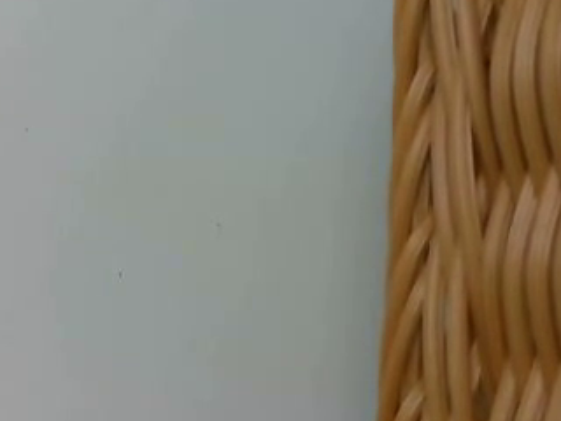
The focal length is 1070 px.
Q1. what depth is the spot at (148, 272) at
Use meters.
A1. 0.266 meters.

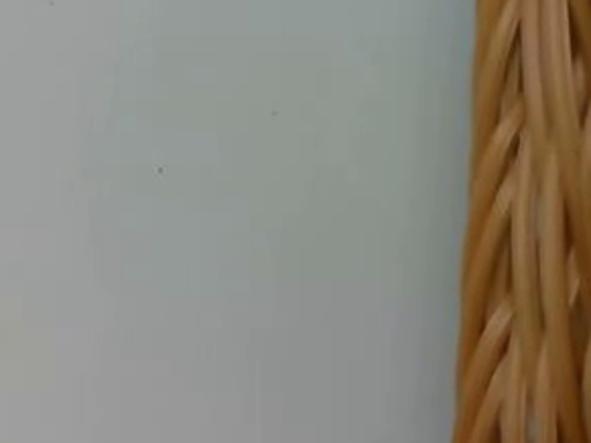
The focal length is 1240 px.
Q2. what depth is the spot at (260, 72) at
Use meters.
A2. 0.277 meters.

